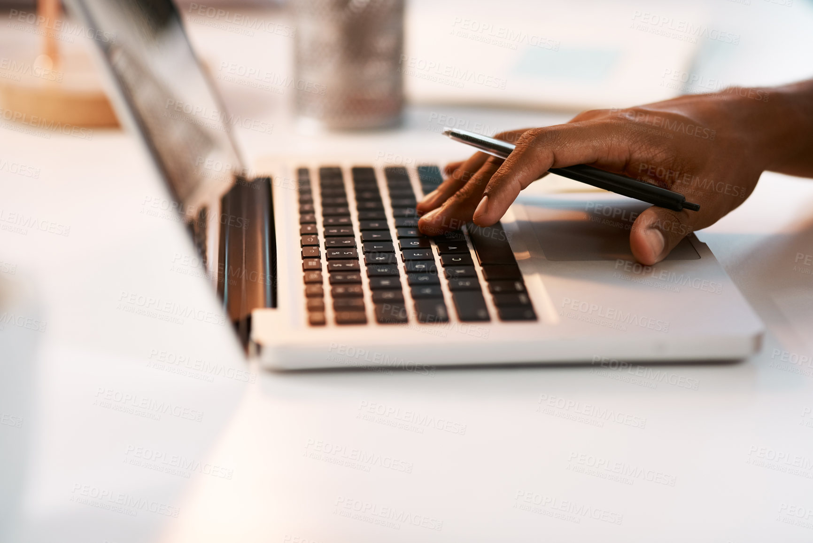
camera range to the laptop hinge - 0.531 m
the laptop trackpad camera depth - 0.552 m
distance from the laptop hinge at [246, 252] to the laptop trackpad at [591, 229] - 0.176 m
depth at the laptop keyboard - 0.535 m
